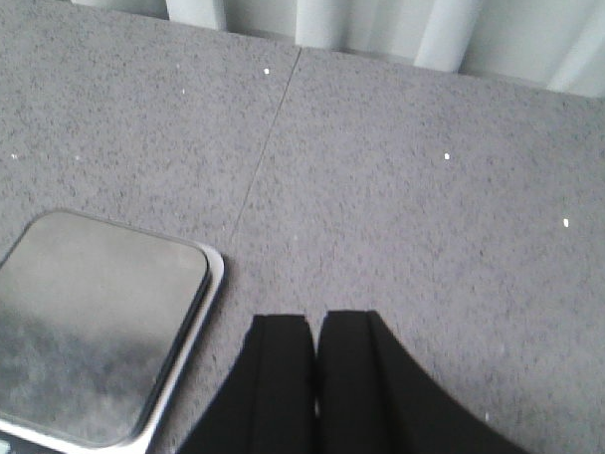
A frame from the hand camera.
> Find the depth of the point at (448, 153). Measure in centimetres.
Depth: 45.2 cm.
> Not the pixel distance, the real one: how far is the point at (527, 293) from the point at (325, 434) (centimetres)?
Looks like 35.2 cm.
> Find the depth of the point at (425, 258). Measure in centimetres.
39.5 cm or so.
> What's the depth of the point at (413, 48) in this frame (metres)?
It's roughly 0.519 m from the lens.
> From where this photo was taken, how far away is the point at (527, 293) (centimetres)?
Around 38.2 cm.
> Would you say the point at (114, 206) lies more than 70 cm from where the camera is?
No.
